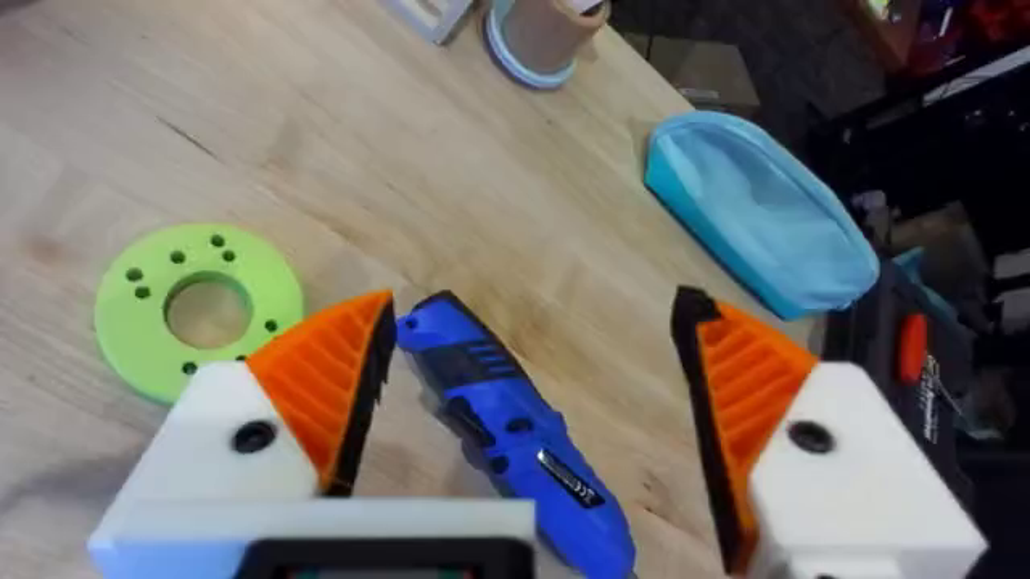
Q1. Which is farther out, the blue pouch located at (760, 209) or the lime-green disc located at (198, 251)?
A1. blue pouch

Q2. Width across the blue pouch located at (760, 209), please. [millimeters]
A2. 98

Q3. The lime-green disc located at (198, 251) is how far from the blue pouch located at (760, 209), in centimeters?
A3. 40.4

